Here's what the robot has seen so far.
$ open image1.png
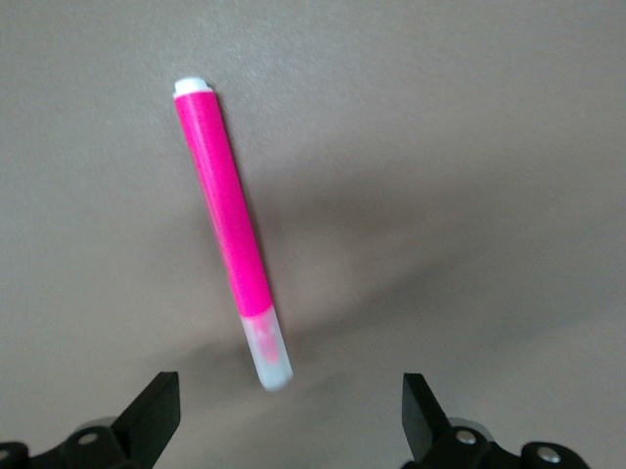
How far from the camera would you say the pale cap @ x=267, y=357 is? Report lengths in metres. Approximately 0.170 metres.
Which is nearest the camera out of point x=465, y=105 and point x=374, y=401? It's point x=465, y=105.
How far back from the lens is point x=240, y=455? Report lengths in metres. Roughly 0.187 metres from the viewpoint.
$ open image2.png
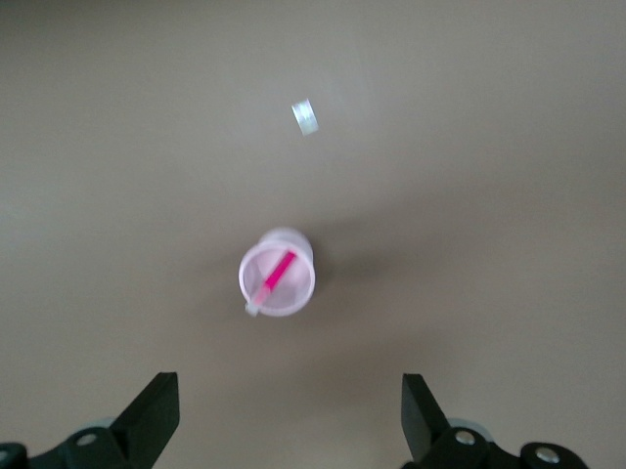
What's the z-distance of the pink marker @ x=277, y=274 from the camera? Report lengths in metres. Close to 0.520 metres.
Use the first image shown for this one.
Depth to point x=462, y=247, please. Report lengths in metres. Point x=462, y=247 sits about 0.164 metres away.
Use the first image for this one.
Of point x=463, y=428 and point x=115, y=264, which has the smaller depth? That's point x=463, y=428.
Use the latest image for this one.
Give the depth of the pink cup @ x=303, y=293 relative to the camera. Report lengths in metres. 0.474 metres or so.
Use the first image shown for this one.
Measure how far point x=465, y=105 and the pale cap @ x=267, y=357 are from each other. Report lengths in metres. I'd say 0.136 metres.
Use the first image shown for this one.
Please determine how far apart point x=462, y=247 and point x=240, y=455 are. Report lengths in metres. Roughly 0.146 metres.
